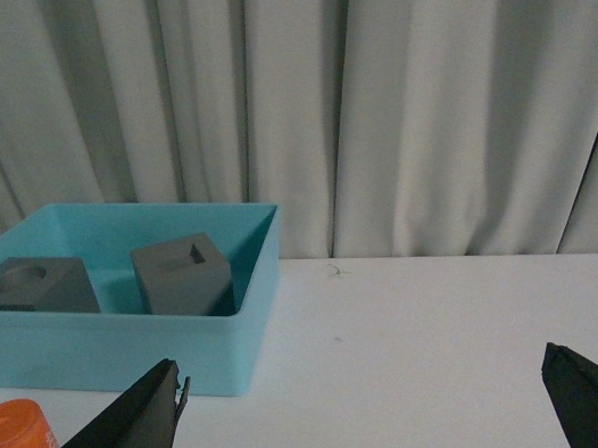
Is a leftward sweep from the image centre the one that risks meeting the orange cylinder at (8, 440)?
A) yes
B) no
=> A
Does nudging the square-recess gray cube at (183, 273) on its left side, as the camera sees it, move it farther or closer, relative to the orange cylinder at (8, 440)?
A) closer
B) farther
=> B
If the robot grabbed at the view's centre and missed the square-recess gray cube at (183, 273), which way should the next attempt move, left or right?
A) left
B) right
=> A
